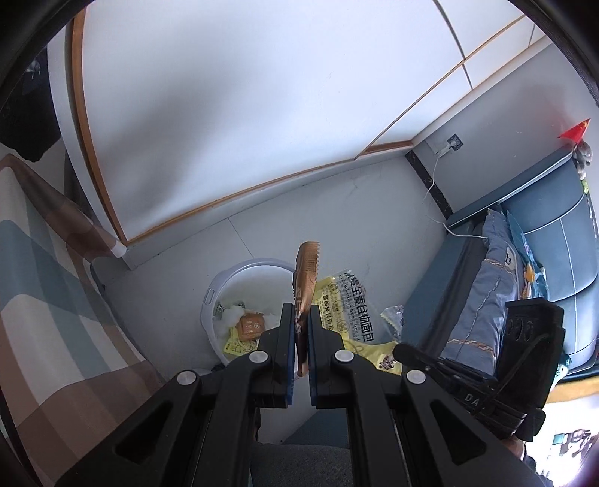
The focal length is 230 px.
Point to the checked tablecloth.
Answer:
[45,299]

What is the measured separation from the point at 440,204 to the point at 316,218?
1.04 m

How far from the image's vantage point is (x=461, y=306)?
0.52 metres

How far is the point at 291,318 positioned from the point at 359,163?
938 mm

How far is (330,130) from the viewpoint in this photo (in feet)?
1.54

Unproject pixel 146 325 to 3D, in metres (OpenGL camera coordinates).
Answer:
(-0.351, -0.162, -0.430)

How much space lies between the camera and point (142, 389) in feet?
0.58

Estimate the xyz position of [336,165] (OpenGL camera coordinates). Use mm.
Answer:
(127, 305, -734)

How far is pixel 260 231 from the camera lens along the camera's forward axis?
0.65 meters

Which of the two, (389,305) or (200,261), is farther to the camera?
(389,305)

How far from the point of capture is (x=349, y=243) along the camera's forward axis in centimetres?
79.4

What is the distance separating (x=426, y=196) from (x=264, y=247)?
1136mm

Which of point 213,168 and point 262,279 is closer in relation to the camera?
point 213,168

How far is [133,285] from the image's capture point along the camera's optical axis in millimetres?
443

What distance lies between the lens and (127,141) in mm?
176

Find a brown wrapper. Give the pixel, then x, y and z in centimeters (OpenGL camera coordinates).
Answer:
[305, 277], at (0.4, -1.1, -11.9)

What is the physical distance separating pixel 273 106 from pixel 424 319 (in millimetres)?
637

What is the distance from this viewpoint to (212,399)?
0.06 meters

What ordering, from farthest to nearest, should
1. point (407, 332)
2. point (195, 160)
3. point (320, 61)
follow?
1. point (407, 332)
2. point (195, 160)
3. point (320, 61)
